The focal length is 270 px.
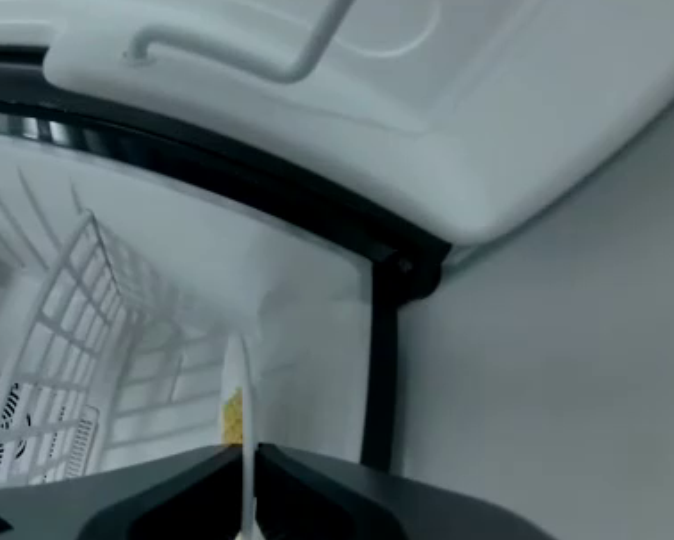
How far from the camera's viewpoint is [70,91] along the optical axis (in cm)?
6.7

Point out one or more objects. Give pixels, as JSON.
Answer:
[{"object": "yellow food", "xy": [232, 416]}]

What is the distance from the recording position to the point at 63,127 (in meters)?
0.083

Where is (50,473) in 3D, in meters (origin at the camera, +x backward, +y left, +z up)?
(-0.097, 0.223, -0.162)

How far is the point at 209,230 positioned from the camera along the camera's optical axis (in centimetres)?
14.3

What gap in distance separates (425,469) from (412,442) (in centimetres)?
1.7

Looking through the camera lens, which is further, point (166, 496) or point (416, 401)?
point (416, 401)

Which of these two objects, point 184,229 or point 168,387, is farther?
point 168,387

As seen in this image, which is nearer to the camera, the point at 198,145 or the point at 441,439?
the point at 198,145

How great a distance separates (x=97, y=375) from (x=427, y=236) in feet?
1.052

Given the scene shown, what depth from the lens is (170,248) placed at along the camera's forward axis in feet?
0.506

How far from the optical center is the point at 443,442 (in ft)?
0.429

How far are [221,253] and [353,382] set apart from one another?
109mm

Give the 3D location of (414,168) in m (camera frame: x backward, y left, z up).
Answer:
(-0.080, -0.023, 0.029)

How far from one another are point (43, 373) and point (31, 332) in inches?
1.50

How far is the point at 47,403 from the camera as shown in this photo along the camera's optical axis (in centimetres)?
9.8

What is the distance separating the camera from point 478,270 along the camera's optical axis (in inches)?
6.43

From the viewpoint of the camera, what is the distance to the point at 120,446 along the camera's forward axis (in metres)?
0.176
